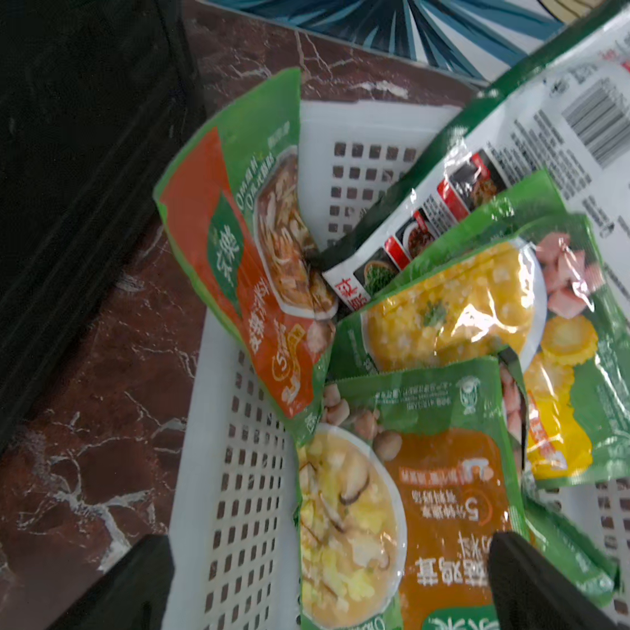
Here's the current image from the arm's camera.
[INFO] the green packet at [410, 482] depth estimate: 19.0 centimeters
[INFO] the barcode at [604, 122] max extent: 3.3 centimeters
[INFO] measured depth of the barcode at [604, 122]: 17.4 centimeters
